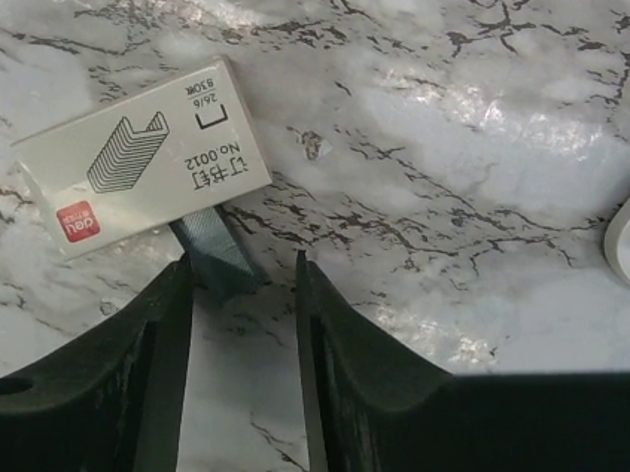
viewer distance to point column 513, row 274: 156 mm
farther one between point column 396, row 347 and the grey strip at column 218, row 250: the grey strip at column 218, row 250
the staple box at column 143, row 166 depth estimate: 131 mm
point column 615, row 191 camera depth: 151 mm
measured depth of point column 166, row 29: 138 mm
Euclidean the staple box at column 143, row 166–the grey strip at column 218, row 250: 30 mm
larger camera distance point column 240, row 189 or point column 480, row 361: point column 480, row 361
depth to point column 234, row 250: 149 mm
